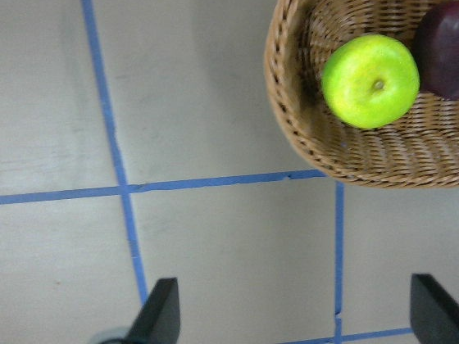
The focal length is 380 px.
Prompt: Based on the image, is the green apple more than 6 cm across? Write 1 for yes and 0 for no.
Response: 1

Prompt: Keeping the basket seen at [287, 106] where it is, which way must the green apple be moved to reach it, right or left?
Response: Left

